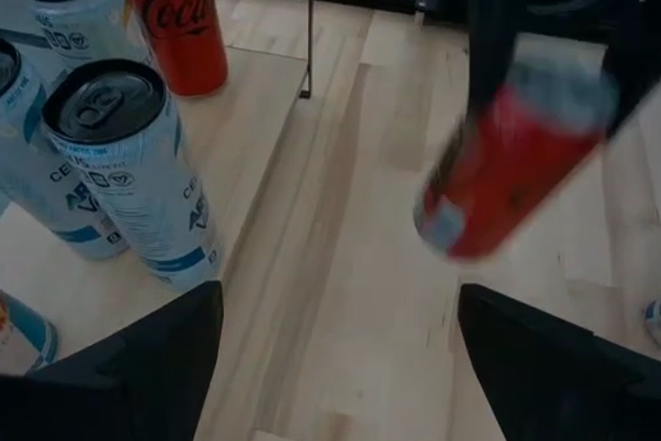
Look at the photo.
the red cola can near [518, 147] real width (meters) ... 0.055
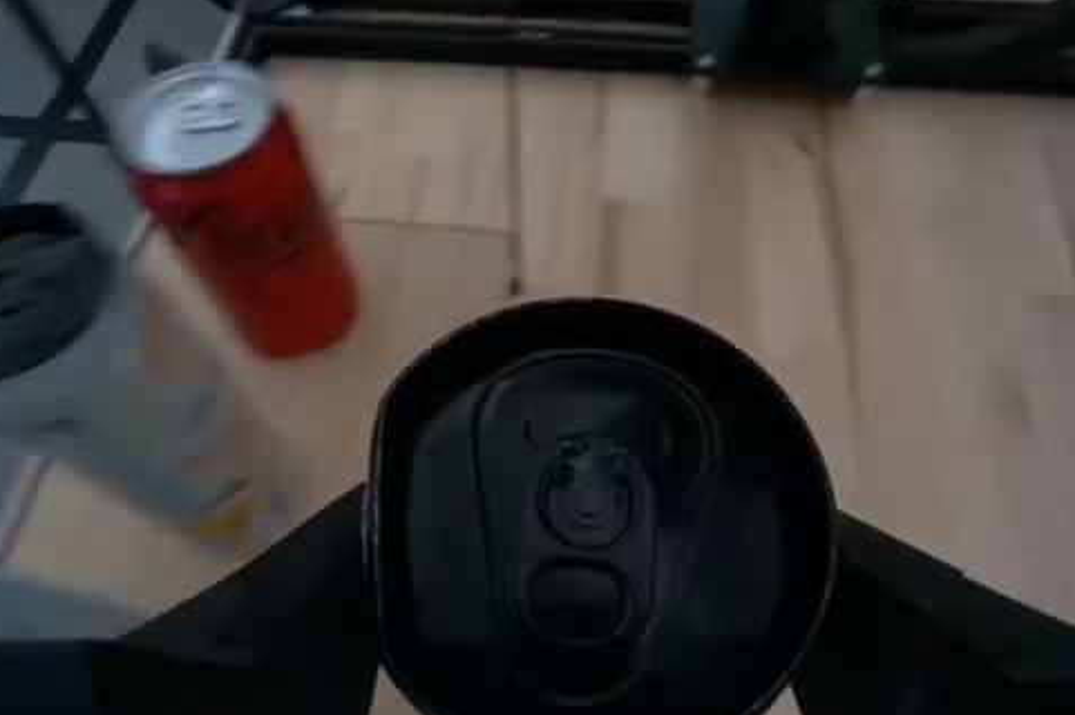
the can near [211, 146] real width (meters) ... 0.055
